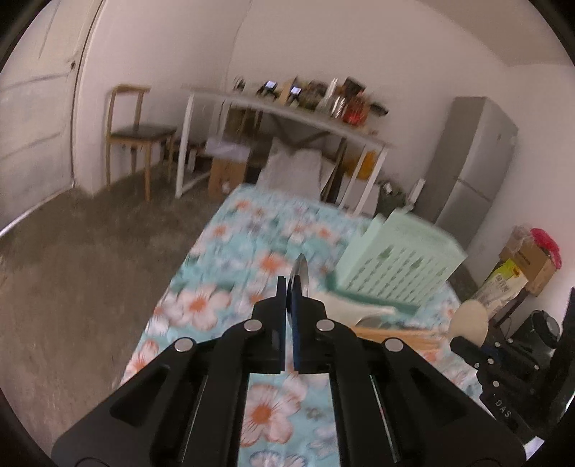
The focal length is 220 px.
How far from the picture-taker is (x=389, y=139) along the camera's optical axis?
6.567 feet

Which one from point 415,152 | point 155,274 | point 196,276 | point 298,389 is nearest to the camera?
point 298,389

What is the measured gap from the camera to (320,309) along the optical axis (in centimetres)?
9.0

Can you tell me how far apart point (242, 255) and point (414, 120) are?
237.7 cm

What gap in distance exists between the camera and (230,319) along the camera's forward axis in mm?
217

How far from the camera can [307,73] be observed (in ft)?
6.05

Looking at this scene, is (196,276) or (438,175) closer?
(196,276)

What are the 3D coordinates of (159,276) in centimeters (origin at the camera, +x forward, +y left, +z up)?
(78.3, 53.5, -19.5)

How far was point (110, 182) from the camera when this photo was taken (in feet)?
3.83

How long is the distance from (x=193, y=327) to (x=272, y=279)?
0.396 ft

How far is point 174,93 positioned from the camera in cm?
144.5

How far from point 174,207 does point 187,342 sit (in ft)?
4.38

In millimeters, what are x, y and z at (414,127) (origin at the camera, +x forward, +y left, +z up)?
(1888, -1323, 1068)

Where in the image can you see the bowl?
(301, 275)

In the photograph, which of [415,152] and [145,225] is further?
[415,152]

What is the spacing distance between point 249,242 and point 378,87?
2261mm

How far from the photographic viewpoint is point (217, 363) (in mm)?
56

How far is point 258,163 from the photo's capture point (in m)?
1.40
